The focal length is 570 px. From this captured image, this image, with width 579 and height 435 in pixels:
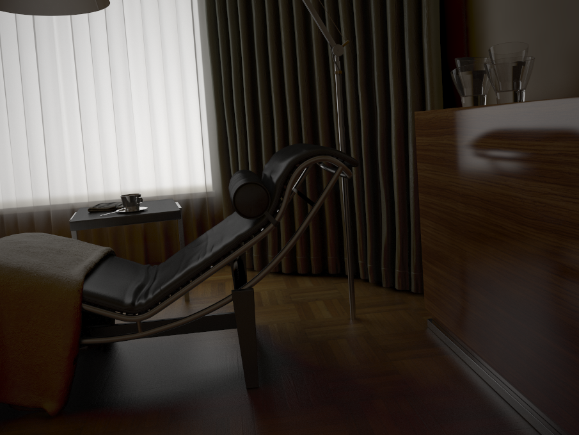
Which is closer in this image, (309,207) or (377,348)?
(377,348)

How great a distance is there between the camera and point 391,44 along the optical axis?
271cm

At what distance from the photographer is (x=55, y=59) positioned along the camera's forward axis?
3455mm

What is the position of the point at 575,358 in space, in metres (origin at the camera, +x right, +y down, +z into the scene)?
(0.67, 0.33, 1.37)

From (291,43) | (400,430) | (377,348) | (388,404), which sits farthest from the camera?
(291,43)

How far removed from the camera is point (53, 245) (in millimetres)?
2207

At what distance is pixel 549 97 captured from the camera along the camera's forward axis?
82.5 inches

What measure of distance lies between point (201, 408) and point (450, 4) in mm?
2153

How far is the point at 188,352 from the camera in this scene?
232 cm

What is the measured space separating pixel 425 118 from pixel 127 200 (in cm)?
143

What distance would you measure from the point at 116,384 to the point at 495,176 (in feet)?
4.84

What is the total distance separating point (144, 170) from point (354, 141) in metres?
1.46

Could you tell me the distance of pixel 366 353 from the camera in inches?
86.4

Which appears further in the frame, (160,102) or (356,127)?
(160,102)

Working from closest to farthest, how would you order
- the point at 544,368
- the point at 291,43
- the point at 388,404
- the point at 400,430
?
the point at 544,368 → the point at 400,430 → the point at 388,404 → the point at 291,43

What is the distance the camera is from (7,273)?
184 centimetres

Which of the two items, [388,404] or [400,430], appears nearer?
[400,430]

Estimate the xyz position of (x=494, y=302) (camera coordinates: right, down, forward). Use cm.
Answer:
(62, 26, 175)

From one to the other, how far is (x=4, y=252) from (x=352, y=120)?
1.78m

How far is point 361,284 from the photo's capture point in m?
3.09

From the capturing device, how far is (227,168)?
11.8ft

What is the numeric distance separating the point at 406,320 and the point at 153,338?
3.62 feet

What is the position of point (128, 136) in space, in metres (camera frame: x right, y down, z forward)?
(-1.04, -0.52, 3.58)
